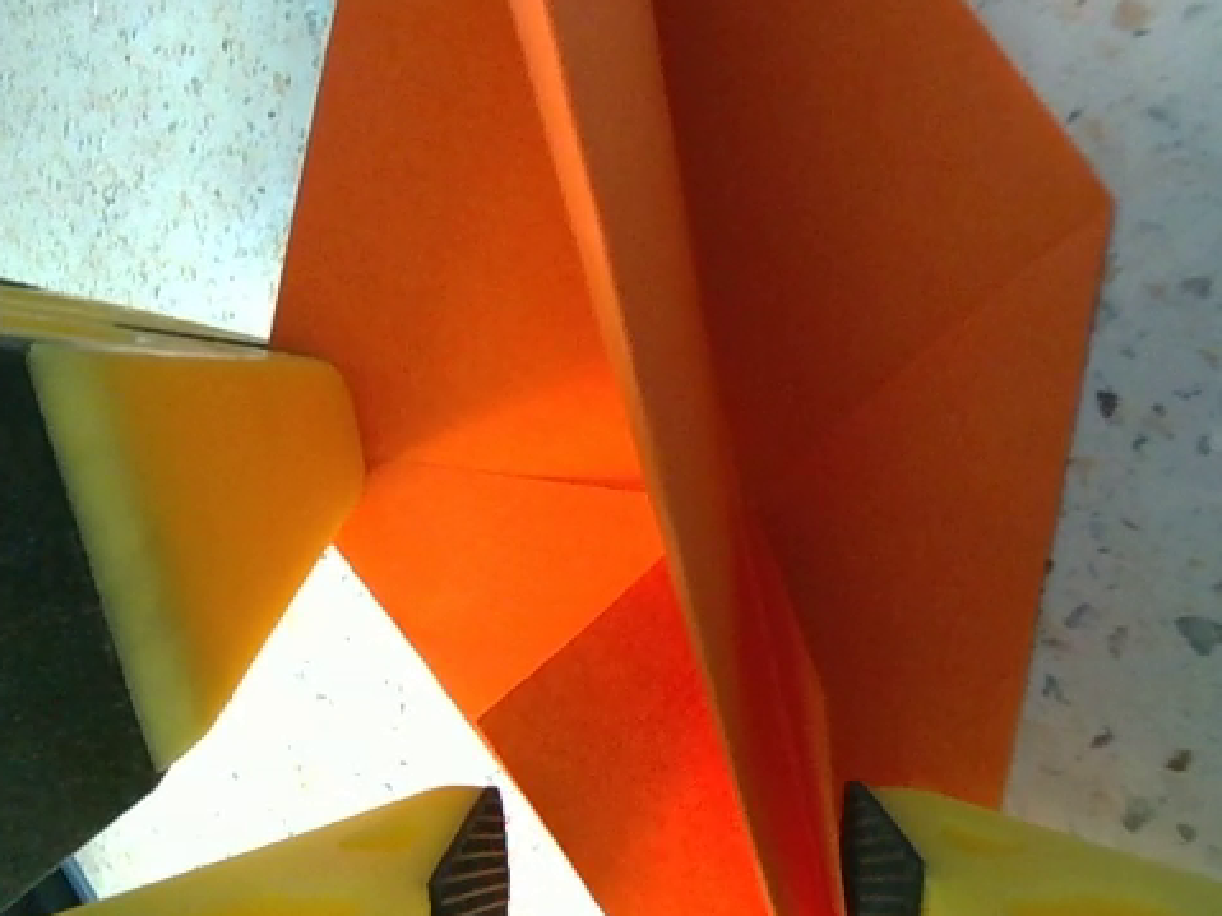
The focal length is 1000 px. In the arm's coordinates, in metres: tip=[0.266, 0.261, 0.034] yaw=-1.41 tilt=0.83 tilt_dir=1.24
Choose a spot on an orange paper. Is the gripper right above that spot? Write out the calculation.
Orange paper: at (697, 243)
Going straight down, the gripper lands at: (793, 777)
Error right in the image ≈ -0.008 m
Error up in the image ≈ 0.056 m
Image right, in the arm's axes = (cos(yaw), sin(yaw)) = (cos(-1.41), sin(-1.41)) = (0.160, -0.987)
Image up, in the arm's axes = (-sin(yaw), cos(yaw)) = (0.987, 0.160)
Move = error right × image right + error up × image up = -0.008 × (0.160, -0.987) + 0.056 × (0.987, 0.160) = (0.054, 0.017) m
New position = tip + move = (0.266, 0.261) + (0.054, 0.017) = (0.320, 0.278) m
Length of the move = √(0.054² + 0.017²) = 0.057 m
Lined up (within 0.02 m)? 0.057 ≥ 0.02, so no
